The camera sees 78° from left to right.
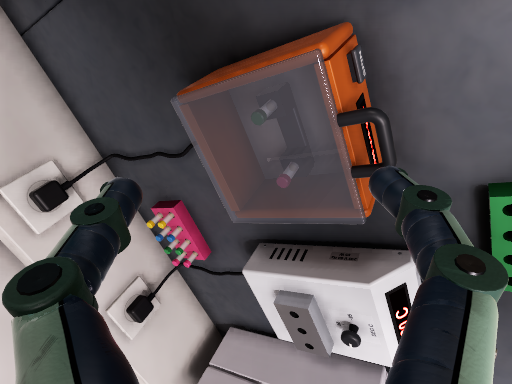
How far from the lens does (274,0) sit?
284 mm

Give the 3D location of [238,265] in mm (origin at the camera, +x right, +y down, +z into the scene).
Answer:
(-32, 134, 572)

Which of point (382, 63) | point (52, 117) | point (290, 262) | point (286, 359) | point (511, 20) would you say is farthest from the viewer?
point (286, 359)

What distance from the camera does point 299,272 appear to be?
0.400 m

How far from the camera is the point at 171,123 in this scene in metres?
0.437

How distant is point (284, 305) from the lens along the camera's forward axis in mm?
403

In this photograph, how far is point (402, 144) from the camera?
307 millimetres

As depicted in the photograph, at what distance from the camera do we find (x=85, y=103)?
1.639 feet

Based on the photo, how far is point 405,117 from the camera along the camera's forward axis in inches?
11.47

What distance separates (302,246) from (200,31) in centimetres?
29.7

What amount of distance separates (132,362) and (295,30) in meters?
0.623

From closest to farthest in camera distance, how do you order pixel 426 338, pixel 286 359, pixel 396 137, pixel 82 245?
1. pixel 426 338
2. pixel 82 245
3. pixel 396 137
4. pixel 286 359

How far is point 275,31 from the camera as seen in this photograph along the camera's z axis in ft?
0.983

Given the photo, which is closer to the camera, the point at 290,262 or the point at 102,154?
the point at 290,262

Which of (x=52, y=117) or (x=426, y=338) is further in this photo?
(x=52, y=117)

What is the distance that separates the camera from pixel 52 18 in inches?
16.69

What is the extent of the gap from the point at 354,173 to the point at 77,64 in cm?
43.2

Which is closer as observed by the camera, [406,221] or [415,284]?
[406,221]

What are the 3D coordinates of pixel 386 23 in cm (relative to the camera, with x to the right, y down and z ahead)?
(10.6, -13.7, 25.6)

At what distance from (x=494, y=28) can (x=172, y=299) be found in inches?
26.43

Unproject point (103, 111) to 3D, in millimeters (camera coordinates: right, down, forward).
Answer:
(-238, -126, 490)

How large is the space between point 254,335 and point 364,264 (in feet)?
1.312

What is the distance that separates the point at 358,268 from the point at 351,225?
0.055m
